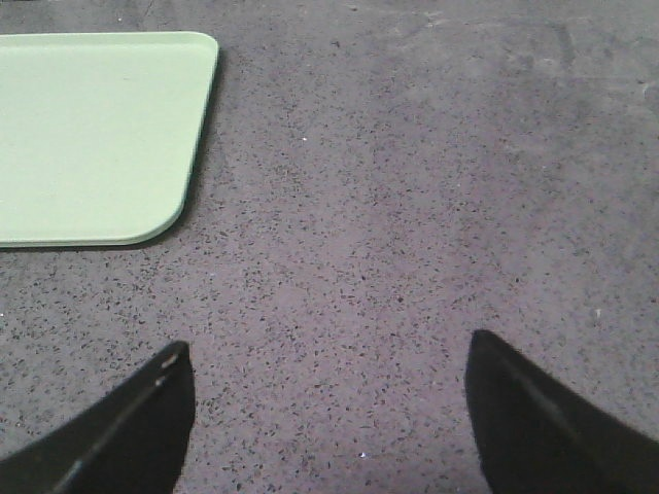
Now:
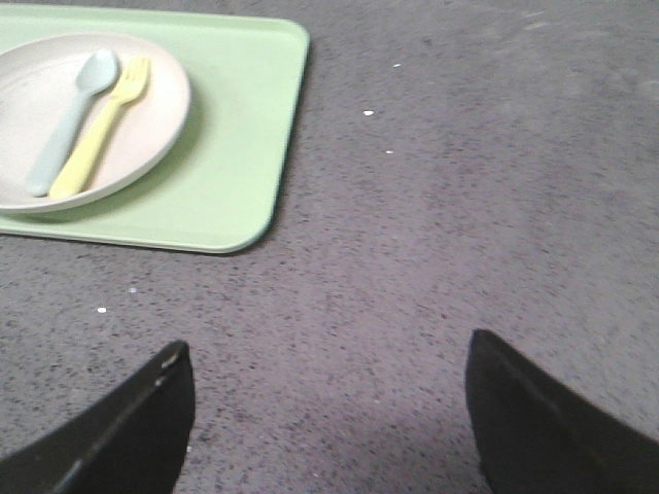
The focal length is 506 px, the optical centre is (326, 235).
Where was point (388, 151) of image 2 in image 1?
[303, 139]
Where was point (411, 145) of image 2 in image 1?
[324, 131]
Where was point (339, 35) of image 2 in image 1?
[250, 44]
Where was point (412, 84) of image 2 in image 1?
[323, 80]
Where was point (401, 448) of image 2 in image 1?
[326, 409]
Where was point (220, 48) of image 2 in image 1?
[131, 63]
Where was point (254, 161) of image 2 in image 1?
[166, 157]
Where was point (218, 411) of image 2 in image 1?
hidden
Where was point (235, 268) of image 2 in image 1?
[147, 258]
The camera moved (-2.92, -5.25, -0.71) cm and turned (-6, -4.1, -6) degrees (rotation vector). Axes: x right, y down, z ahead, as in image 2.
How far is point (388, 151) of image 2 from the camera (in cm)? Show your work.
Match in image 1: (303, 139)
Lens distortion: small
Corrected for the turn = (303, 139) rotated by (6, 4.1, 6) degrees = (352, 83)
Shift in y = 83 − 151 = -68 px
Pixels from centre = 83 − 235 = -152 px
Depth = (focal length × move down − pixels from centre × move ahead) ÷ shift = (506 × (-5.25) − (-152) × (-0.71)) ÷ (-68) = (-2656.5 − 107.92) ÷ (-68) = -2764.42 ÷ (-68) = 40.7 cm
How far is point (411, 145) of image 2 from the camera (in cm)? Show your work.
Match in image 1: (324, 131)
Lens distortion: small
Corrected for the turn = (324, 131) rotated by (6, 4.1, 6) degrees = (375, 76)
Shift in y = 76 − 145 = -69 px
Pixels from centre = 76 − 235 = -159 px
Depth = (focal length × move down − pixels from centre × move ahead) ÷ shift = (506 × (-5.25) − (-159) × (-0.71)) ÷ (-69) = (-2656.5 − 112.89) ÷ (-69) = -2769.39 ÷ (-69) = 40.1 cm
